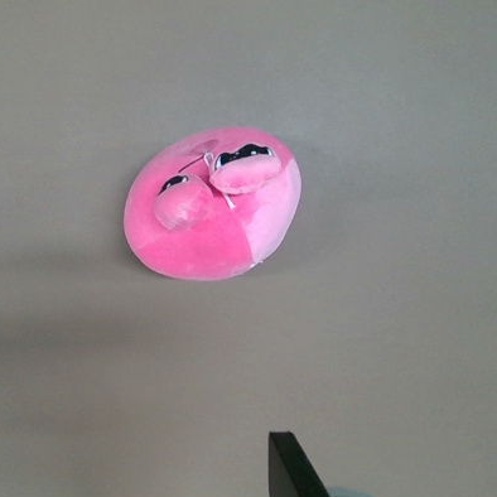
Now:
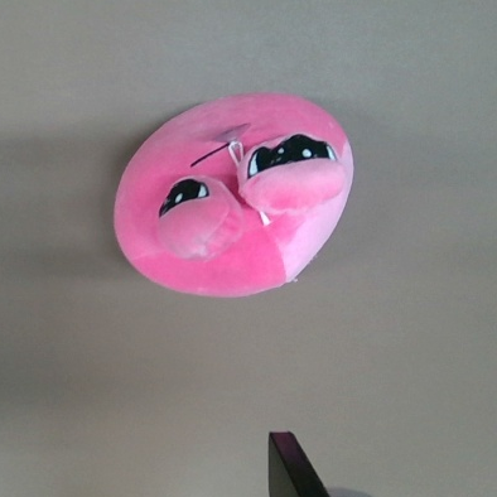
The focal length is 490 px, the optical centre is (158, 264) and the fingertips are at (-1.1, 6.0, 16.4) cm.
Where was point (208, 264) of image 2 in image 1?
[192, 241]
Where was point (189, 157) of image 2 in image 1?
[177, 166]
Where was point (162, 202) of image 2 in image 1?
[158, 196]
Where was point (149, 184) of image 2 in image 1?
[149, 187]
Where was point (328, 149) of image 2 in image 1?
[268, 150]
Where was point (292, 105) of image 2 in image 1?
[250, 132]
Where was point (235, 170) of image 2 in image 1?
[208, 171]
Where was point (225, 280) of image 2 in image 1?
[206, 256]
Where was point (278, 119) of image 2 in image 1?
[238, 139]
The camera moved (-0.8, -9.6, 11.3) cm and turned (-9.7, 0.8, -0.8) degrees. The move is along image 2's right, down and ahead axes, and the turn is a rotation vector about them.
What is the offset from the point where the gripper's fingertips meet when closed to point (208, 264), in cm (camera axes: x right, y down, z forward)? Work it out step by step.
Match in image 1: (192, 241)
Lens distortion: small
With the camera's turn undone = (192, 241) rotated by (9.7, -0.8, 0.8) degrees = (187, 157)
Parallax in y = 157 − 264 = -107 px
Pixels from centre = 157 − 264 = -107 px
Depth = (focal length × move down − pixels from centre × move ahead) / parallax = (490 × (-9.6) − (-107) × 11.3) / (-107) = (-4704 − (-1209.1)) / (-107) = -3494.9 / (-107) = 32.7 cm
Right of the camera = (x − centre x) × depth / focal length = (208 − 158) × 32.7 / 490 = 3.3 cm
Down from the camera = (y − centre y) × depth / focal length = (264 − 264) × 32.7 / 490 = 0.0 cm
Offset = (right, down, depth) − fingertips = (3.3, 0.0, 32.7) − (-1.1, 6.0, 16.4) = (4.4, -6.0, 16.3) cm
Would closing now pinch that exact spot? no
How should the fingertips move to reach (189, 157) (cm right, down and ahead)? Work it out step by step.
Match in image 1: (177, 166)
Lens distortion: small
With the camera's turn undone = (177, 166) rotated by (9.7, -0.8, 0.8) degrees = (173, 76)
Parallax in y = 76 − 157 = -81 px
Pixels from centre = 76 − 264 = -188 px
Depth = (focal length × move down − pixels from centre × move ahead) / parallax = (490 × (-9.6) − (-188) × 11.3) / (-81) = (-4704 − (-2124.4)) / (-81) = -2579.6 / (-81) = 31.8 cm
Right of the camera = (x − centre x) × depth / focal length = (189 − 158) × 31.8 / 490 = 2.0 cm
Down from the camera = (y − centre y) × depth / focal length = (157 − 264) × 31.8 / 490 = -6.9 cm
Offset = (right, down, depth) − fingertips = (2.0, -6.9, 31.8) − (-1.1, 6.0, 16.4) = (3.1, -12.9, 15.4) cm
Would closing now pinch that exact spot? no
